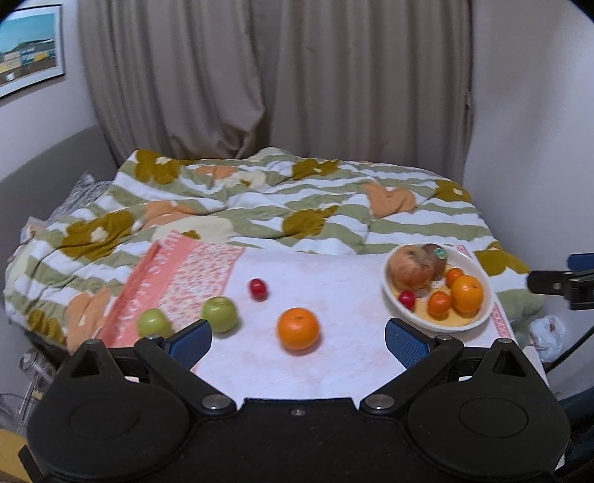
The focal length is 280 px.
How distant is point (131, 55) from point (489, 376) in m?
1.798

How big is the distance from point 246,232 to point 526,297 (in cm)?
84.4

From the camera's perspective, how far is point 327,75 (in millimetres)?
1177

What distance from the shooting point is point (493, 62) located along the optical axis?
2.470 feet

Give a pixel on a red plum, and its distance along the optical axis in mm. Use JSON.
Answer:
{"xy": [258, 289], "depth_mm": 421}

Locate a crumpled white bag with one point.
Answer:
(549, 330)

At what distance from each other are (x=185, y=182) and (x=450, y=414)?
1.184 m

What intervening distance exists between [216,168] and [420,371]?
4.055 feet

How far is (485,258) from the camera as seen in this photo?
62.0 centimetres

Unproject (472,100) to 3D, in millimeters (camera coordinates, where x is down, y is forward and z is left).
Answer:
(-811, 1030, -892)

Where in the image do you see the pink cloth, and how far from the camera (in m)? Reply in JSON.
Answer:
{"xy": [334, 290], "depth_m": 0.441}

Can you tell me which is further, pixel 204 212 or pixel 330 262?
pixel 204 212

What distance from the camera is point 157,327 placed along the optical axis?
345 millimetres

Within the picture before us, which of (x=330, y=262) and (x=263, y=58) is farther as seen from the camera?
(x=263, y=58)

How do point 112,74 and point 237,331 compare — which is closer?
point 237,331

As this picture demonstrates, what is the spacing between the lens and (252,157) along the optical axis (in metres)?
1.373

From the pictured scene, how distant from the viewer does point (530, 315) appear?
521 mm

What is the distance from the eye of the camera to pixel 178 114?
48.95 inches

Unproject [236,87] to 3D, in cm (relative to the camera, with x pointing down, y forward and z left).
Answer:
(-84.3, 114.8, 30.3)

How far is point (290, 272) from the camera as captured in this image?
47.7 centimetres
